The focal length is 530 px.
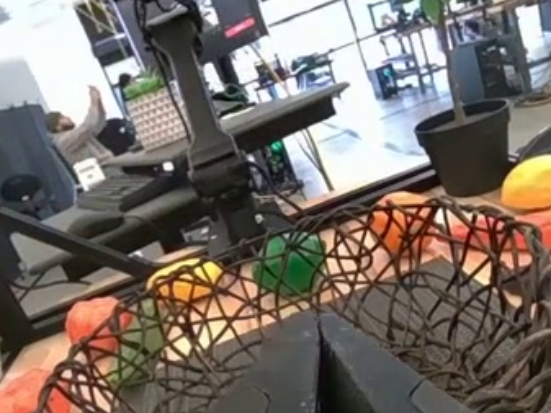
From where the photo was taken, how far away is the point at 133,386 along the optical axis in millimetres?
525

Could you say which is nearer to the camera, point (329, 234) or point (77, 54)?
point (329, 234)

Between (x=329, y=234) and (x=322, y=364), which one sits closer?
(x=322, y=364)

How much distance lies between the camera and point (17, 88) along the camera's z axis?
525.7 cm

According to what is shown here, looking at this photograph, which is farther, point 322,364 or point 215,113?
point 215,113

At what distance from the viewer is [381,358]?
0.082 meters

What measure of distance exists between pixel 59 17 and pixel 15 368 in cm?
536.7

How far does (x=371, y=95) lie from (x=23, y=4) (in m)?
3.444

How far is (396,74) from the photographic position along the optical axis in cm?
495.3

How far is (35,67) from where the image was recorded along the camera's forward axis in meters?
5.271

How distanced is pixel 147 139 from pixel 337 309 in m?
0.917

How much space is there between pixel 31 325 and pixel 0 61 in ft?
17.119

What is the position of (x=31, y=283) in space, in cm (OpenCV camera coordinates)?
(-41.9, 13.3, 90.0)

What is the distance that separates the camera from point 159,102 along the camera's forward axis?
1303 millimetres

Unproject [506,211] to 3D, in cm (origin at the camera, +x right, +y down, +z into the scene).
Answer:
(26.9, 0.7, 62.1)

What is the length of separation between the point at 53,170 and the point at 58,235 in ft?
16.167

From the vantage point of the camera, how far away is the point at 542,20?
4.496 m

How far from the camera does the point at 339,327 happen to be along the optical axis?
9.7 cm

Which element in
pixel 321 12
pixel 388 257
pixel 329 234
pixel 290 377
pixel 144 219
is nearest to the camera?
pixel 290 377

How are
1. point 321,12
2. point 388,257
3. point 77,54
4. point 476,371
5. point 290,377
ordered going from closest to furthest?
point 290,377
point 476,371
point 388,257
point 321,12
point 77,54

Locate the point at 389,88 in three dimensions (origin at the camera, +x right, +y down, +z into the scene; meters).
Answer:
(1.052, -1.074, 4.967)

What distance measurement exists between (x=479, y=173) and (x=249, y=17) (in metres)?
0.639

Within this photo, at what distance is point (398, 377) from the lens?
0.242 feet
